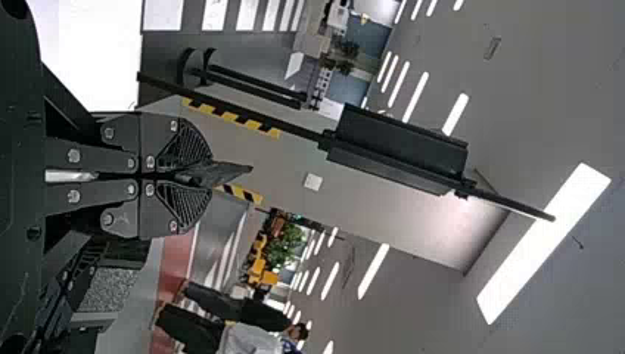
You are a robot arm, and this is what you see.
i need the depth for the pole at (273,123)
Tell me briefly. Its depth is about 1.65 m.
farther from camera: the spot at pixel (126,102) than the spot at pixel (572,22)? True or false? false
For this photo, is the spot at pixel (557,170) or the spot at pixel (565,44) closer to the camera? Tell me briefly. That would be the spot at pixel (557,170).
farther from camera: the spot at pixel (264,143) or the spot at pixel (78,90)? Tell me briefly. the spot at pixel (264,143)
